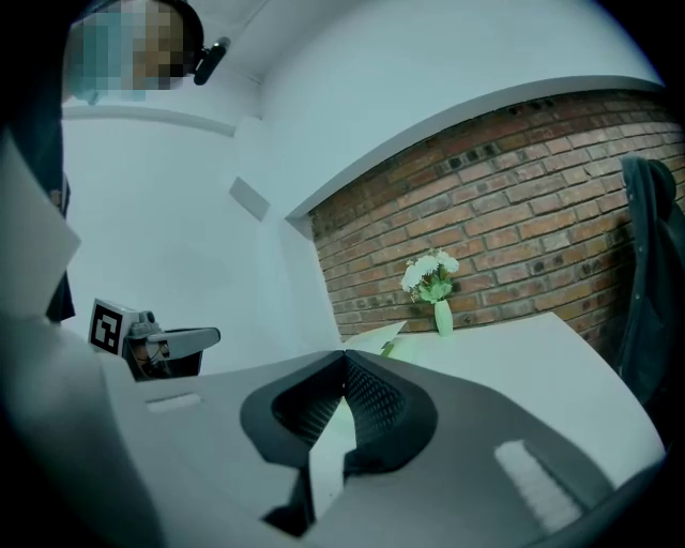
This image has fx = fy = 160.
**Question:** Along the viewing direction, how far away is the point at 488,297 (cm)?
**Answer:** 41.8 centimeters.

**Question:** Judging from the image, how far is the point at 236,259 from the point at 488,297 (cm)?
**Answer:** 102.4 centimeters.

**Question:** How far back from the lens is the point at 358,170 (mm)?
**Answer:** 558 millimeters.

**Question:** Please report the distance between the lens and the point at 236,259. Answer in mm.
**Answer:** 678 millimeters.

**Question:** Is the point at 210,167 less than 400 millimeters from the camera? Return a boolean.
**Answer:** False

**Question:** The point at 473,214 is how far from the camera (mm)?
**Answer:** 423 millimeters.

